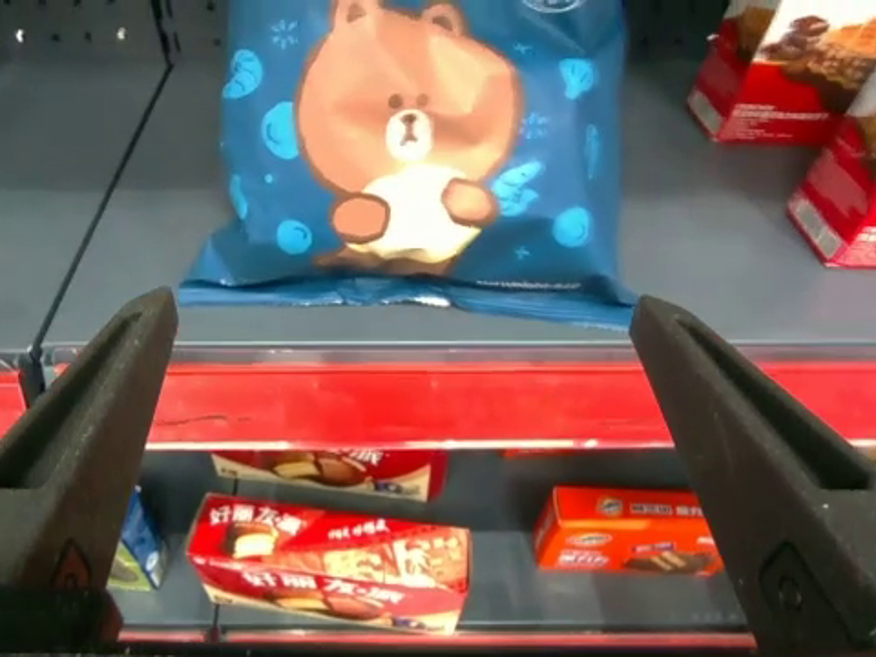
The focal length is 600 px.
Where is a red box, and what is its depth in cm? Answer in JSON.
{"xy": [314, 563], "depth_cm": 46.2}
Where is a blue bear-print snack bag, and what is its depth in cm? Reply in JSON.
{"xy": [424, 110], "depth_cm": 19.4}
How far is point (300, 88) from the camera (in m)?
0.194
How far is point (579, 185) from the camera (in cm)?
21.1
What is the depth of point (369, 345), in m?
0.233
